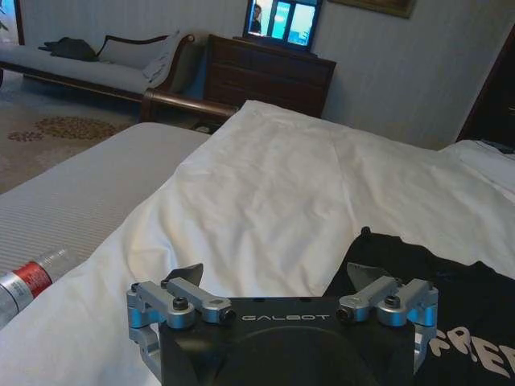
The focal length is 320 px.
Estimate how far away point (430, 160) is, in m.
1.319
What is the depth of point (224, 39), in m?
2.752
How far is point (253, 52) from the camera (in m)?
2.773
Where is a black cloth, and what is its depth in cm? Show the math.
Location: (72, 48)
Edges: (44, 44), (94, 52)
Apparent size = sqrt((94 - 44)^2 + (52 - 44)^2) = 51 px
Physical size: about 48.3 cm
Depth = focal length * physical size / apparent size = 320 * 48.3 / 51 = 303.1 cm
